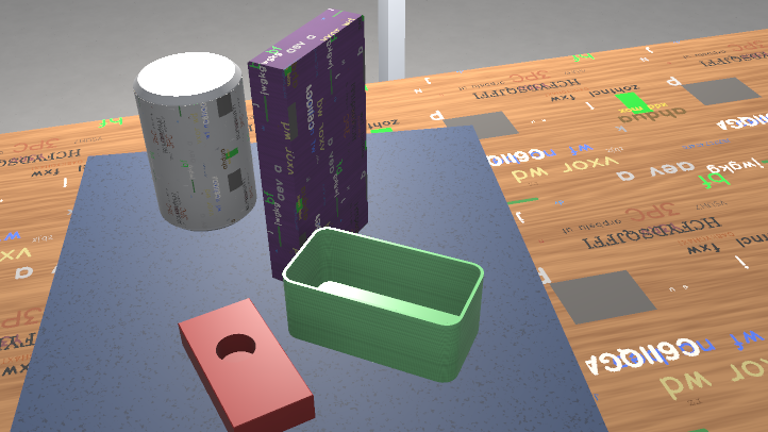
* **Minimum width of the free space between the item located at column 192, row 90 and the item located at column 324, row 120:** 2.2 inches
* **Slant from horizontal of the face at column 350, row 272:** 90°
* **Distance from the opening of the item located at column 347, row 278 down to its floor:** 1.7 inches
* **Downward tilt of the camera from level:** 36°
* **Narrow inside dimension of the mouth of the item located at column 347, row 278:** 2.1 inches
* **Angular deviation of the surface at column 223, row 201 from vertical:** 0°
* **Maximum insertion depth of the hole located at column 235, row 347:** 0.6 inches
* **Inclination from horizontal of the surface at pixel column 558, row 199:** 0°
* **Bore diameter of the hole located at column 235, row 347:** 0.9 inches
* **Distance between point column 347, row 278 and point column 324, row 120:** 4.2 inches
